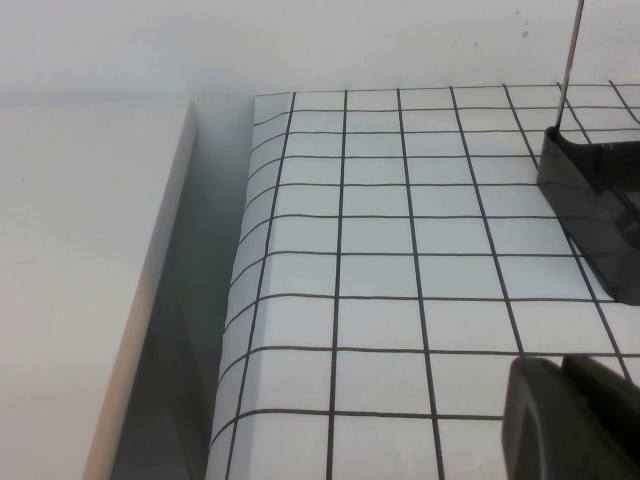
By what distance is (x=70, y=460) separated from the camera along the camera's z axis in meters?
0.272

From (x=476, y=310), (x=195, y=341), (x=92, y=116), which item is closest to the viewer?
(x=476, y=310)

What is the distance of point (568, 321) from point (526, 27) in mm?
292

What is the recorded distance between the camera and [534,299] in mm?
332

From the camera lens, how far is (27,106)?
56.2 centimetres

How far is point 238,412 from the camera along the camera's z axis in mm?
290

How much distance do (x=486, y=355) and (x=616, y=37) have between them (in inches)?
13.75

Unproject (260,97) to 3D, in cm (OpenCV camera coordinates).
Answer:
(-5.0, -13.6, 54.7)

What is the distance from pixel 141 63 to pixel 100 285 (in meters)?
0.253

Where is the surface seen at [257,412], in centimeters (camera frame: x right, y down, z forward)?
(-2.8, 7.8, 28.6)

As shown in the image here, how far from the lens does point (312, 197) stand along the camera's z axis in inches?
16.43

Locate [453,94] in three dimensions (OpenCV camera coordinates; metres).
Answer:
(0.119, -0.133, 0.524)

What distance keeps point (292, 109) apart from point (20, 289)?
26.4 centimetres

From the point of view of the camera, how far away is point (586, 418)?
8.7 cm

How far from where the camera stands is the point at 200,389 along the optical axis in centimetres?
74.7

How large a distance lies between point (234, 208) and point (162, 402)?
0.233 metres

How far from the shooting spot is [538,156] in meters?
0.444

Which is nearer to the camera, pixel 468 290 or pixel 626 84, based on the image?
pixel 468 290

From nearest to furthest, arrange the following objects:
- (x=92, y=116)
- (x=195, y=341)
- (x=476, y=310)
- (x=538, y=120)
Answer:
1. (x=476, y=310)
2. (x=538, y=120)
3. (x=92, y=116)
4. (x=195, y=341)

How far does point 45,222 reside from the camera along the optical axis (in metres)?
0.418

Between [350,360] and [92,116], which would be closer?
[350,360]

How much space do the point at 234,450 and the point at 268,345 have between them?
0.198 feet

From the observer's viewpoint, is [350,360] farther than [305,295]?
No
